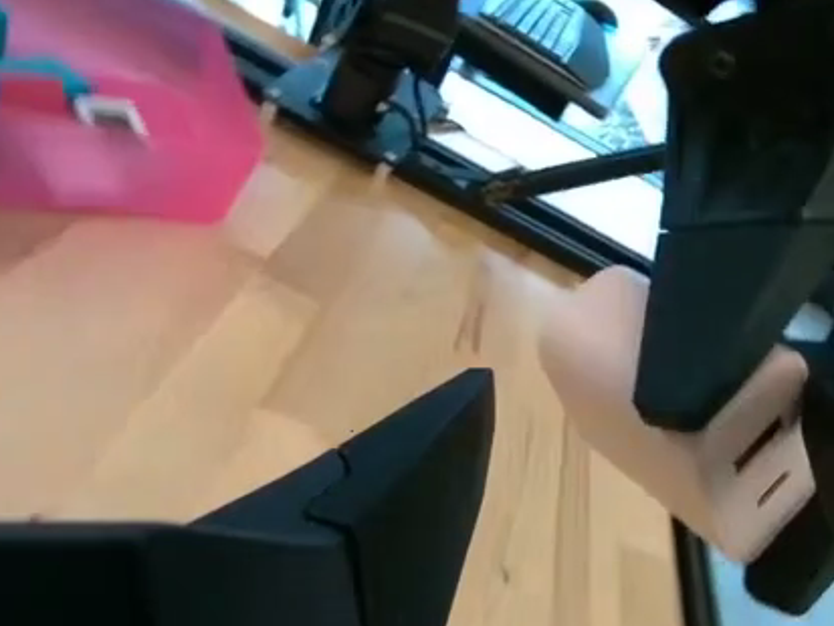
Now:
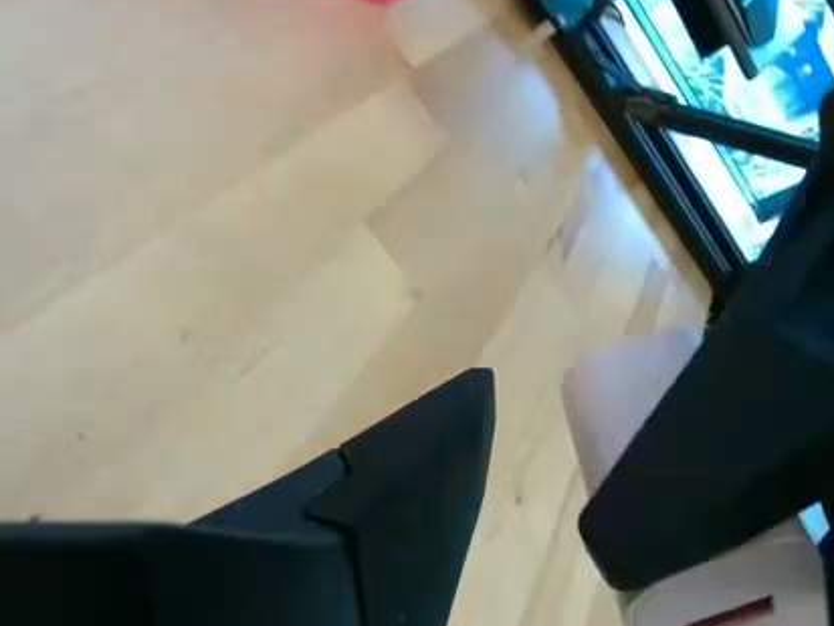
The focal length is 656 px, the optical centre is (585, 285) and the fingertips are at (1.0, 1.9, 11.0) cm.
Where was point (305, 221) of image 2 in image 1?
[203, 427]
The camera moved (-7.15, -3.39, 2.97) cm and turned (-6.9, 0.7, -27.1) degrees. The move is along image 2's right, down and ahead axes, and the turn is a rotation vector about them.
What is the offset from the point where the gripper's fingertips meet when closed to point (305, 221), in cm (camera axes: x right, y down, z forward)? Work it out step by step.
Match in image 1: (203, 427)
Lens distortion: small
Without the rotation = (203, 427) rotated by (6.9, -0.7, 27.1) degrees = (189, 159)
Disparity in x = 189 - 305 = -116 px
Pixels from centre = 189 - 585 = -396 px
Depth = (focal length · move right - pixels from centre · move ahead) / disparity = (656 · (-7.15) - (-396) · 2.97) / (-116) = (-4690.4 - (-1176.12)) / (-116) = -3514.28 / (-116) = 30.3 cm
Right of the camera = (x - centre x) · depth / focal length = (305 - 585) · 30.3 / 656 = -12.9 cm
Down from the camera = (y - centre y) · depth / focal length = (221 - 285) · 30.3 / 656 = -3.0 cm
Offset = (right, down, depth) - fingertips = (-12.9, -3.0, 30.3) - (1.0, 1.9, 11.0) = (-13.9, -4.9, 19.3) cm
Would the fingertips close on that exact spot? no
